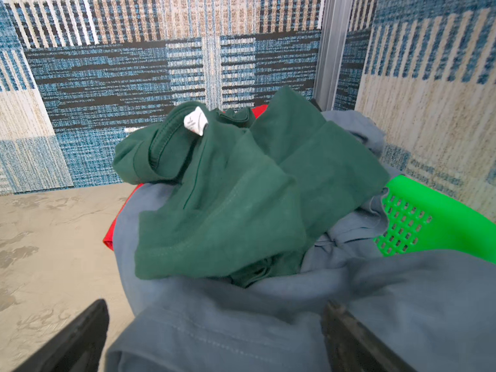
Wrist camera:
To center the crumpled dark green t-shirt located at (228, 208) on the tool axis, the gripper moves 0.9 cm to the right and 2.6 cm up.
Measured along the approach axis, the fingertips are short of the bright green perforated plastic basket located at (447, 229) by 9.2 cm.
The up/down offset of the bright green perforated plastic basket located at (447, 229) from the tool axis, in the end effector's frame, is 2.4 cm down.
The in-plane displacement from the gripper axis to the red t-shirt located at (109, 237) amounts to 8.9 cm to the left and 2.8 cm down.
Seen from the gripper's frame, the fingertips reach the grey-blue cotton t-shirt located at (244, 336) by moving 1.4 cm to the right, 1.2 cm down and 0.0 cm back.
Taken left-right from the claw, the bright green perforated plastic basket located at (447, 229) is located 20.4 cm to the right.
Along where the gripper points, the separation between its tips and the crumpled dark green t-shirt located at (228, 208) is 4.3 cm.
